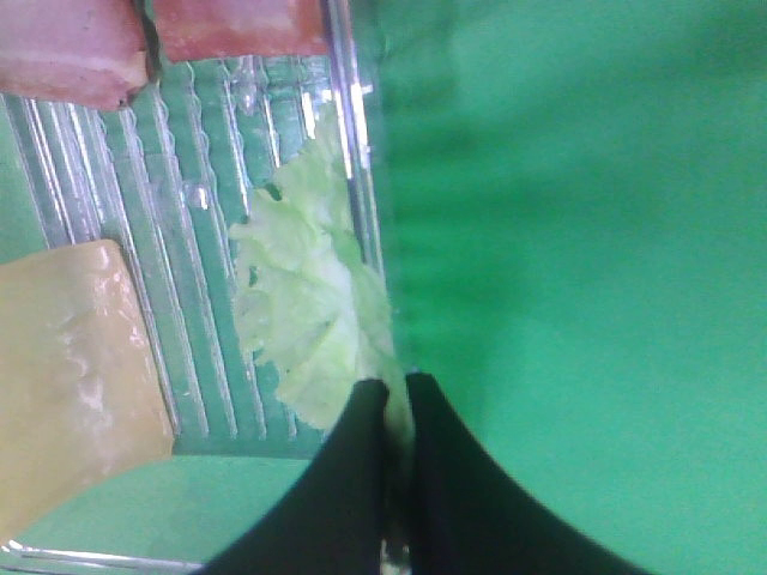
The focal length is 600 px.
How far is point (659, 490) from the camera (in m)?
0.182
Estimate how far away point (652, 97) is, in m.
0.148
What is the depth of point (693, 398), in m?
0.171
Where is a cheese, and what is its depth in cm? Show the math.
Location: (84, 418)
Endpoints: (86, 243), (86, 486)
Size in the image = 486 - 243 = 243 px
Physical size ~ 8.1 cm
Distance = focal length * physical size / size in the image = 600 * 8.1 / 243 = 20.0 cm
